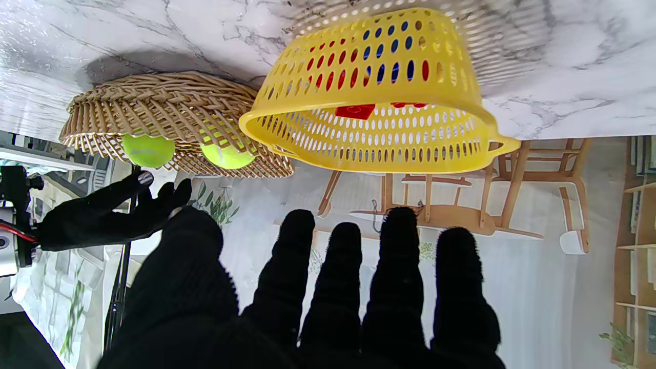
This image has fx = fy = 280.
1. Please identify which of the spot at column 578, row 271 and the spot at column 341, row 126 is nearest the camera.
The spot at column 341, row 126 is closer.
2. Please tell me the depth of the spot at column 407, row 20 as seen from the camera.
Looks like 0.150 metres.
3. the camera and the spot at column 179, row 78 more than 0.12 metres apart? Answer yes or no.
Yes.
